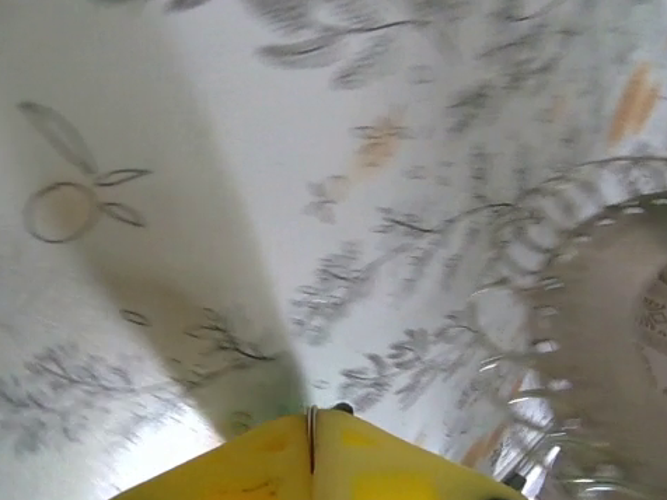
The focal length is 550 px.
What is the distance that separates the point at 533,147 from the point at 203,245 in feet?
0.431

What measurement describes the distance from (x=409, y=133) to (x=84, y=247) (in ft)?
0.239

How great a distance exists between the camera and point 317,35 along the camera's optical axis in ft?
0.275

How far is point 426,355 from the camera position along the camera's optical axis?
0.597 ft

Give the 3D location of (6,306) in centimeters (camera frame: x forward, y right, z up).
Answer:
(6.3, -3.9, -0.7)

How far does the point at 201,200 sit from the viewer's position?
8.0 centimetres

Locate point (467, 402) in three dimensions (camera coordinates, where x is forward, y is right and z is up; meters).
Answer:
(0.248, 0.060, -0.068)

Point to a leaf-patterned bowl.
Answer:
(635, 325)

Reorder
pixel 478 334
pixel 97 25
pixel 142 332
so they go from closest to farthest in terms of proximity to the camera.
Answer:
pixel 97 25
pixel 142 332
pixel 478 334

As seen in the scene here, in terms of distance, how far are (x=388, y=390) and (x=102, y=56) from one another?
0.134 metres

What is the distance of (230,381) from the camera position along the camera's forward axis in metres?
0.104

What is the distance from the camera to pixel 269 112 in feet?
0.272

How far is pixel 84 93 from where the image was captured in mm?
60

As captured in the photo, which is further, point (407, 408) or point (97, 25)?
point (407, 408)

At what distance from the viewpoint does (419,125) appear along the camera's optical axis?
0.119 metres

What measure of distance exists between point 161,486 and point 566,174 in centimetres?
20.1

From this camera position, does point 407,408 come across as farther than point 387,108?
Yes

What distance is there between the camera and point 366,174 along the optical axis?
0.110m
